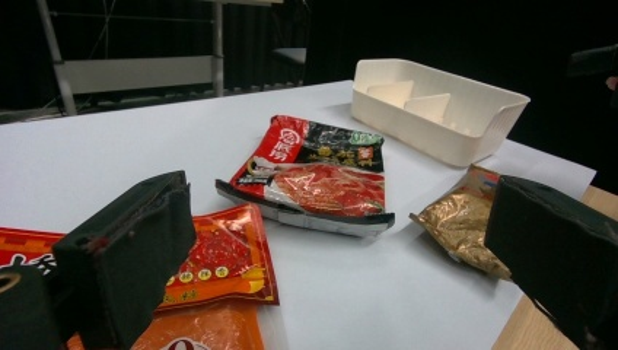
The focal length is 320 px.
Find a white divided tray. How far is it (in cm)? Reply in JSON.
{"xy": [451, 114], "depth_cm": 53.2}
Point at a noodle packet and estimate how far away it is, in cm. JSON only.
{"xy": [309, 175], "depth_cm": 28.9}
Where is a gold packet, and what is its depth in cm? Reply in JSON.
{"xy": [454, 218], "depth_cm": 28.2}
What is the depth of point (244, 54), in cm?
251.0
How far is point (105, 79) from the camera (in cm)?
153.0
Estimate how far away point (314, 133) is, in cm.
41.4
